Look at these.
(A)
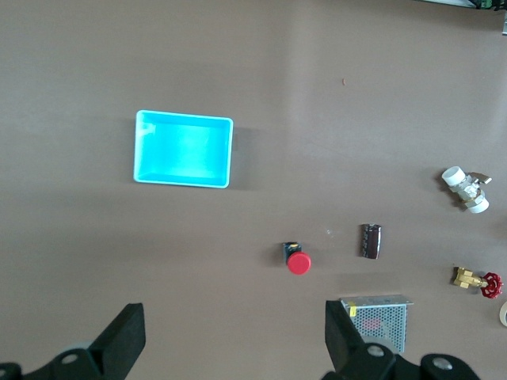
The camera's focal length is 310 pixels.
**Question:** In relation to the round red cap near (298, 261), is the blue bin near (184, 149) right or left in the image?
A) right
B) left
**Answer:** B) left

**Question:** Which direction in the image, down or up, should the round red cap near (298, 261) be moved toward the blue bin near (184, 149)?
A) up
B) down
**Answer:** A) up

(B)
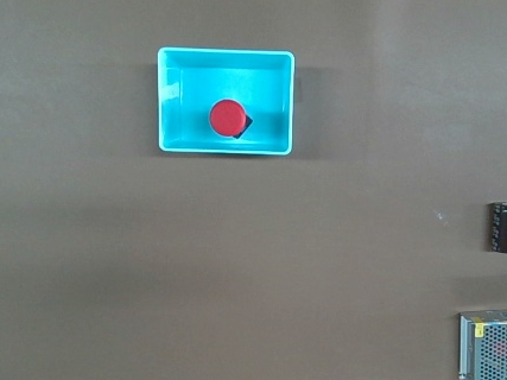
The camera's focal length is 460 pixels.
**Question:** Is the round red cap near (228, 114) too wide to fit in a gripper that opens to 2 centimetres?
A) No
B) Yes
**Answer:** B) Yes

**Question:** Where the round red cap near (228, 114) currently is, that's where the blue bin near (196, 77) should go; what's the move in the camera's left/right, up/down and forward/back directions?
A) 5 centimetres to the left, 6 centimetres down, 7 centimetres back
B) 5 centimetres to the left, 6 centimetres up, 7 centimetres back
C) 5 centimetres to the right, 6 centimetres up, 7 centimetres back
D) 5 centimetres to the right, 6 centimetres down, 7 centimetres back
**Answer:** D) 5 centimetres to the right, 6 centimetres down, 7 centimetres back

